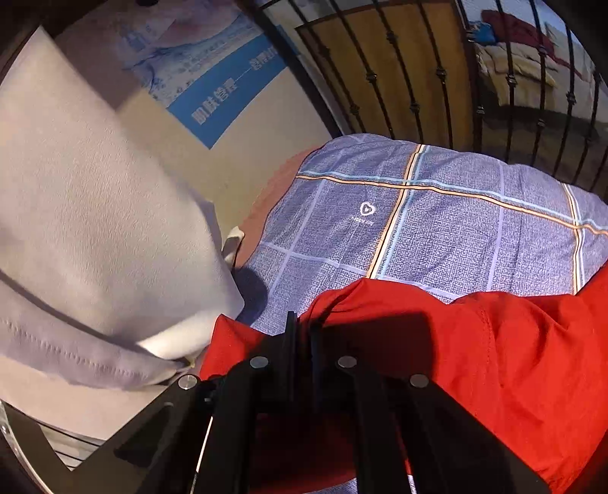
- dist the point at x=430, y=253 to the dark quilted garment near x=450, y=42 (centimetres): No dark quilted garment in this image
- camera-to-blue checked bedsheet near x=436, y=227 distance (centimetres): 30.7
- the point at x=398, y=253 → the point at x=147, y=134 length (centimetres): 56.7
